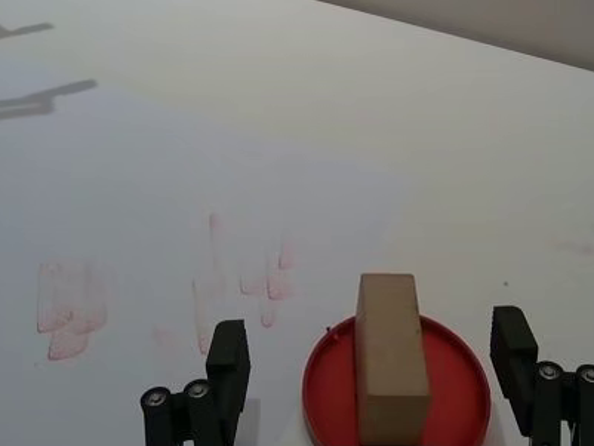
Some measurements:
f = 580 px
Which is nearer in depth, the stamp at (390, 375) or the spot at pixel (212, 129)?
The stamp at (390, 375), it seems.

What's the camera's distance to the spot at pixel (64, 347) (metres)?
Depth: 0.229 metres.

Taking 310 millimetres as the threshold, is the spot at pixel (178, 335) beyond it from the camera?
Nope.

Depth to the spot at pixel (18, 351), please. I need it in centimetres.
Looks like 22.8 centimetres.

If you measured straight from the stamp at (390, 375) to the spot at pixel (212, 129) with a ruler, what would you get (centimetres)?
Close to 19.9 centimetres.

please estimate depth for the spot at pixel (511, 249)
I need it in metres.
Looks like 0.263 metres.

